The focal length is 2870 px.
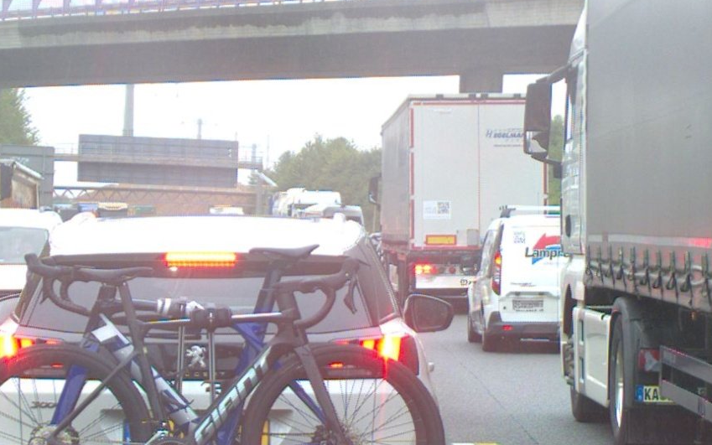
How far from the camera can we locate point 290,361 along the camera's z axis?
30.9 feet

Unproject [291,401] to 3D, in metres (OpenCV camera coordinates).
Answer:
(-0.21, 0.59, 9.51)

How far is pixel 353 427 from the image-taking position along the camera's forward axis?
954 centimetres

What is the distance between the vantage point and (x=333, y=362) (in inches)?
379

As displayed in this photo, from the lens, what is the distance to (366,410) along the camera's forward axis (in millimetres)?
10119

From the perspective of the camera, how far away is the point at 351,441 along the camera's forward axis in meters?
9.53

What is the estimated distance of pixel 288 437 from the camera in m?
10.1

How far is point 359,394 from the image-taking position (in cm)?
1010

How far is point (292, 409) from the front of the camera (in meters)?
9.53

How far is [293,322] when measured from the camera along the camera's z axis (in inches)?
375

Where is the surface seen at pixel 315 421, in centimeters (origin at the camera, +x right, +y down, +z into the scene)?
(-14, 69, 995)
